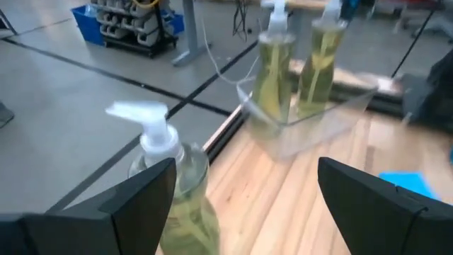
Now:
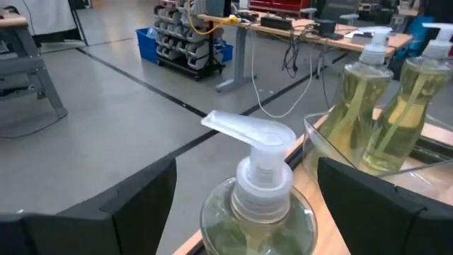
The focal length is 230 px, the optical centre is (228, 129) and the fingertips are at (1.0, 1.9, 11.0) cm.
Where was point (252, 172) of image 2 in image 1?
[150, 140]
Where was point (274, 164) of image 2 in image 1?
[162, 130]
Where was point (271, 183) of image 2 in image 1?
[163, 142]
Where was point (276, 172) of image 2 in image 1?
[165, 134]
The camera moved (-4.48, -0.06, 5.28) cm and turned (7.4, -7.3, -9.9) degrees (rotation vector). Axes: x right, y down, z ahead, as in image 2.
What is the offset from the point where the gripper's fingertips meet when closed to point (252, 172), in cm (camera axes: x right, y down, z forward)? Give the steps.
In image 1: (150, 140)
Lens distortion: small
Corrected for the turn = (150, 140) rotated by (-7.4, 7.3, 9.9) degrees = (178, 158)
Parallax in x = 178 - 252 = -74 px
Pixels from centre = 178 - 228 = -50 px
Depth = (focal length * move right - pixels from centre * move ahead) / parallax = (230 * (-4.48) - (-50) * 5.28) / (-74) = (-1030.4 - (-264)) / (-74) = -766.4 / (-74) = 10.4 cm
Right of the camera = (x - centre x) * depth / focal length = (252 - 228) * 10.4 / 230 = 1.1 cm
Down from the camera = (y - centre y) * depth / focal length = (172 - 129) * 10.4 / 230 = 1.9 cm
From the fingertips = (right, down, depth) - fingertips = (1.1, 1.9, 10.4) - (1.0, 1.9, 11.0) = (0.1, 0.0, -0.6) cm
Between the fingers? yes
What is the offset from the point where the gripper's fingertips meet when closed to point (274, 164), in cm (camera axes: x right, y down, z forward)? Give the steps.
In image 1: (162, 130)
Lens distortion: small
Corrected for the turn = (162, 130) rotated by (-7.4, 7.3, 9.9) degrees = (191, 151)
Parallax in x = 191 - 274 = -83 px
Pixels from centre = 191 - 228 = -37 px
Depth = (focal length * move right - pixels from centre * move ahead) / parallax = (230 * (-4.48) - (-37) * 5.28) / (-83) = (-1030.4 - (-195.36)) / (-83) = -835.04 / (-83) = 10.1 cm
Right of the camera = (x - centre x) * depth / focal length = (274 - 228) * 10.1 / 230 = 2.0 cm
Down from the camera = (y - centre y) * depth / focal length = (164 - 129) * 10.1 / 230 = 1.5 cm
From the fingertips = (right, down, depth) - fingertips = (2.0, 1.5, 10.1) - (1.0, 1.9, 11.0) = (1.0, -0.4, -0.9) cm
Between the fingers? yes
